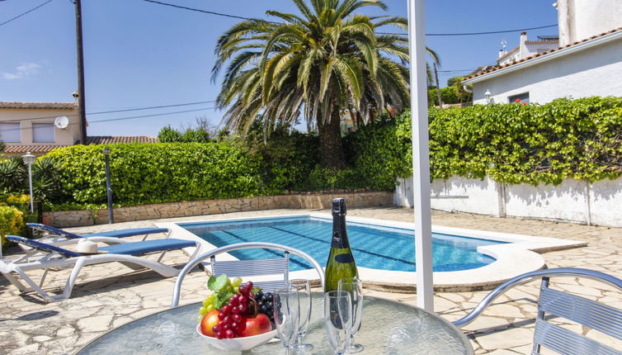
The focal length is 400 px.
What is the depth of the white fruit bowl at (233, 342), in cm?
117.5
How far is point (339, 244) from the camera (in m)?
1.48
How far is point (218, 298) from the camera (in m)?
1.25
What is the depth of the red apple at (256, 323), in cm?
118.8
